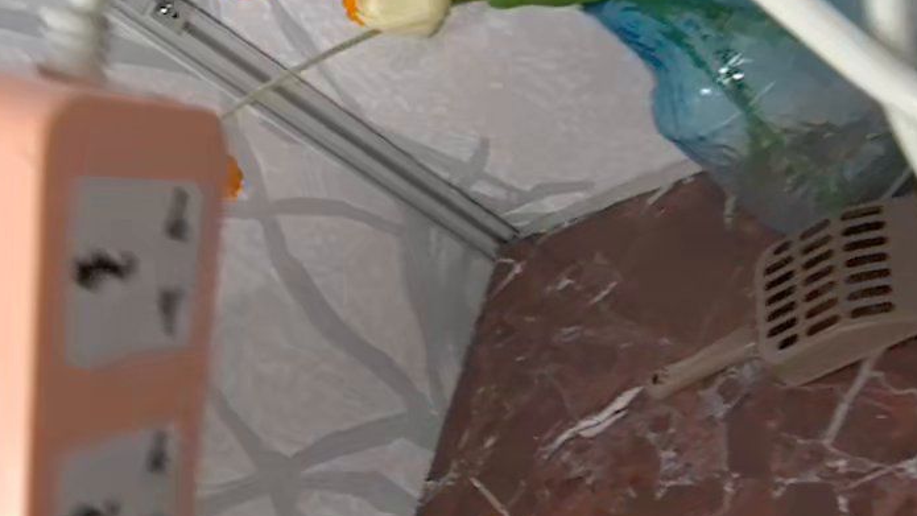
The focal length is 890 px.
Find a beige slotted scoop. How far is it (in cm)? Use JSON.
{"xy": [843, 292], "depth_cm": 48.0}
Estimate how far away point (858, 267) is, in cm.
49.1
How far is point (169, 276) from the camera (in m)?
0.185
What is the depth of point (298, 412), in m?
0.802
